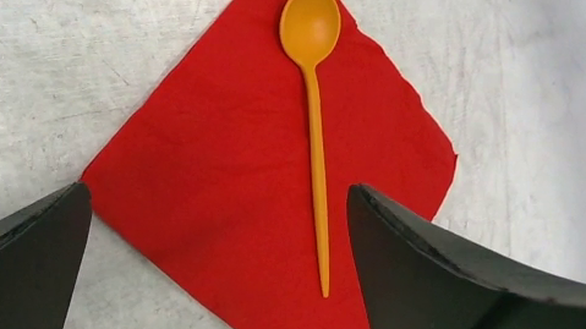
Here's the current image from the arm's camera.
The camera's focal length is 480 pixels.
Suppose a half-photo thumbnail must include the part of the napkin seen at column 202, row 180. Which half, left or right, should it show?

left

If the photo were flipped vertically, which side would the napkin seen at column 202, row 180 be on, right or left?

left

